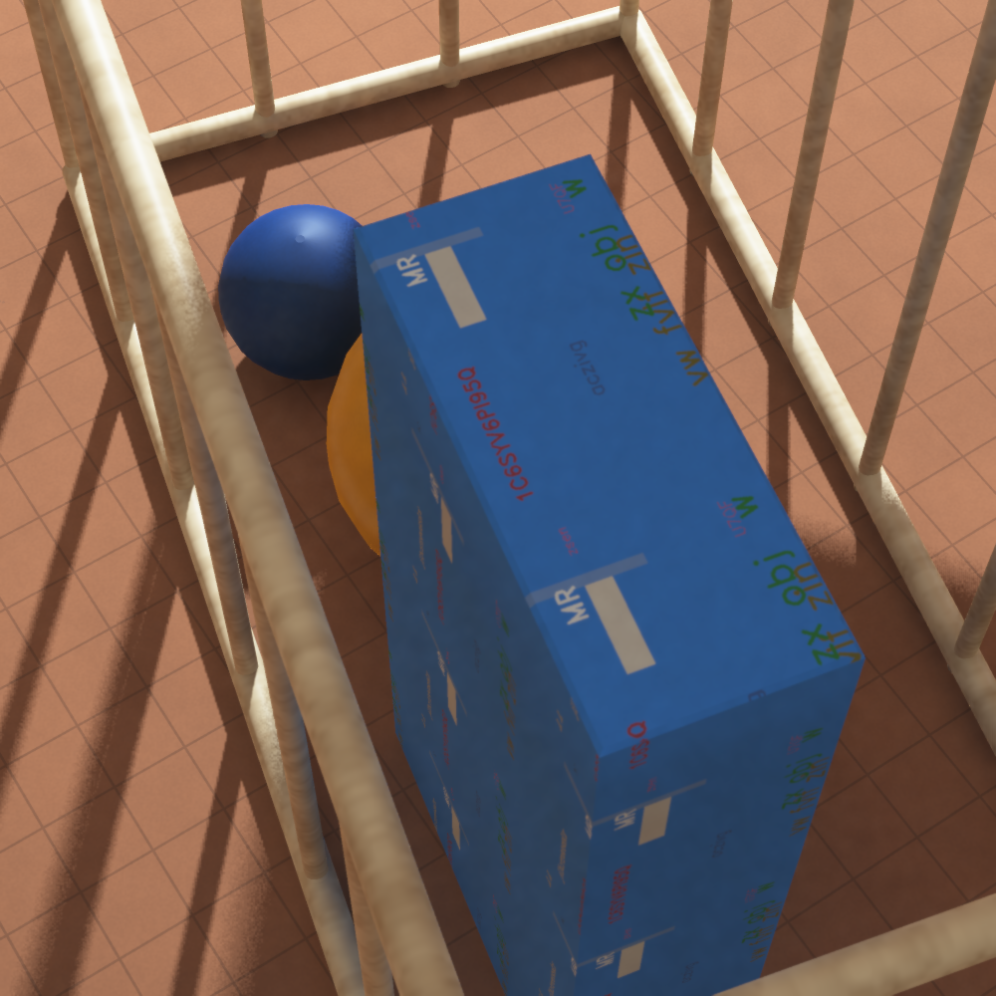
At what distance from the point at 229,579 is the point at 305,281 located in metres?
0.083

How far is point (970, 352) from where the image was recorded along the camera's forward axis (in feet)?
1.700

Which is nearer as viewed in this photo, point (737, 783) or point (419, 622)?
point (737, 783)

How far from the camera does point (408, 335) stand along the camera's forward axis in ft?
1.008

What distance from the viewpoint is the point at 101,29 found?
34.7 cm

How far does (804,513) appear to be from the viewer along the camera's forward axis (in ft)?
1.626

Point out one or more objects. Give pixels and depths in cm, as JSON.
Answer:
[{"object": "box", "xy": [588, 599], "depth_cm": 28.6}]

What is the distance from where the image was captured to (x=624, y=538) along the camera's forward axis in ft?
0.954

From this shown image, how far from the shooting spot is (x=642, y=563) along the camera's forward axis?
289 mm

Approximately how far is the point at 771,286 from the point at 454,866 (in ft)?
0.526

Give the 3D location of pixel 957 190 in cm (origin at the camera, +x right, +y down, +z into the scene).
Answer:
(8.4, -5.6, 40.5)

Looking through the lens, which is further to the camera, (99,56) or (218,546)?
(218,546)

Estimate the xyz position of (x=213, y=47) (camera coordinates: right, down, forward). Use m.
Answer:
(-0.073, -0.116, 0.565)

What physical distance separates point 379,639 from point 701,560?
0.198m

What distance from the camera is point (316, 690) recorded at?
28.8 cm

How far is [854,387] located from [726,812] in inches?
8.63

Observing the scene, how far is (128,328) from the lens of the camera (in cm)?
51.0

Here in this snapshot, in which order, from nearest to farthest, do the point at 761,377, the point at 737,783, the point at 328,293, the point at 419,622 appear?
the point at 737,783
the point at 419,622
the point at 328,293
the point at 761,377
